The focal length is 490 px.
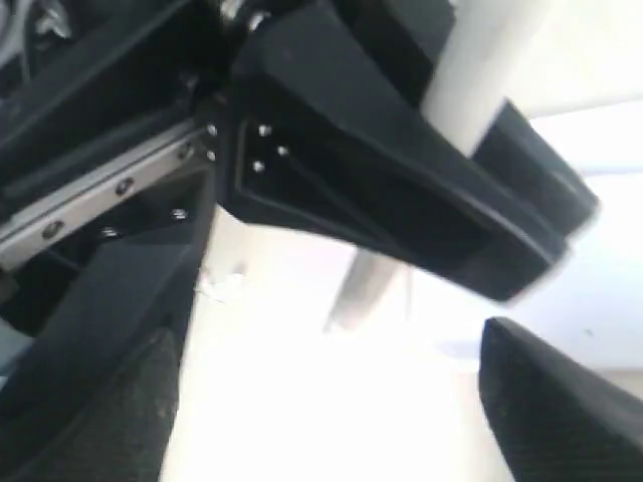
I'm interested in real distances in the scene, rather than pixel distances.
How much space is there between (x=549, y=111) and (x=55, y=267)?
0.444m

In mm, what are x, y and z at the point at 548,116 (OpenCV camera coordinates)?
(172, -79, 378)

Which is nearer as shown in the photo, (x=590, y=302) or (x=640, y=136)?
(x=590, y=302)

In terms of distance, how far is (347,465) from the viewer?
28.4 cm

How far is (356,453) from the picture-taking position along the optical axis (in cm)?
28.6

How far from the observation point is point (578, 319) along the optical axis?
0.287 m

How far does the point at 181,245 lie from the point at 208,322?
0.071m

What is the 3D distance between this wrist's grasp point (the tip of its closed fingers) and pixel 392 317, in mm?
215

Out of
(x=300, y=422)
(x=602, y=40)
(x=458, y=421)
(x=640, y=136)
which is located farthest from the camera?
(x=602, y=40)

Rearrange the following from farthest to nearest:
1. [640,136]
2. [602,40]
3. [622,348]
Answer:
[602,40]
[640,136]
[622,348]

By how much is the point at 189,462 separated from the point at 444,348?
0.258 meters

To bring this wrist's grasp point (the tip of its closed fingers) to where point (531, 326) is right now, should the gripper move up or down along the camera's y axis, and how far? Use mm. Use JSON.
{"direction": "down", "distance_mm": 29}

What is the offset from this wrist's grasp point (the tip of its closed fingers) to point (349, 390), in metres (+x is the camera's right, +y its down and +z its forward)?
(0.016, 0.072, 0.189)

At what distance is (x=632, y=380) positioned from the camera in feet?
0.856

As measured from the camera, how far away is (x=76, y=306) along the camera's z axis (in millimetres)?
445

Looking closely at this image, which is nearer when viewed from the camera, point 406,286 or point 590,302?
point 590,302

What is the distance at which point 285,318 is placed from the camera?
14.13 inches

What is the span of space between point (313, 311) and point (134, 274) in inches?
6.71

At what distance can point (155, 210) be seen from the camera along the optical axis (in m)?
0.418

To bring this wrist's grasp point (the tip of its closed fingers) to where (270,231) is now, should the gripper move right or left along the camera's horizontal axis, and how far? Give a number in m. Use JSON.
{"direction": "left", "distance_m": 0.043}

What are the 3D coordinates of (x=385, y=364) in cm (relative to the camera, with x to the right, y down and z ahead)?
(1.2, 2.7, 9.4)

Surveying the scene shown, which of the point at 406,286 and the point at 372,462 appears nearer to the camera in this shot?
the point at 372,462

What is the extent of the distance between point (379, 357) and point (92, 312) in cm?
39.9

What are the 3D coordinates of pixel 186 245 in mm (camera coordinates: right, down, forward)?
(-111, 20, 410)

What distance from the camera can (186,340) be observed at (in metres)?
0.381

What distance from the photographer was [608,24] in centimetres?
42.0

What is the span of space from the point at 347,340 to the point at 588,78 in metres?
0.279
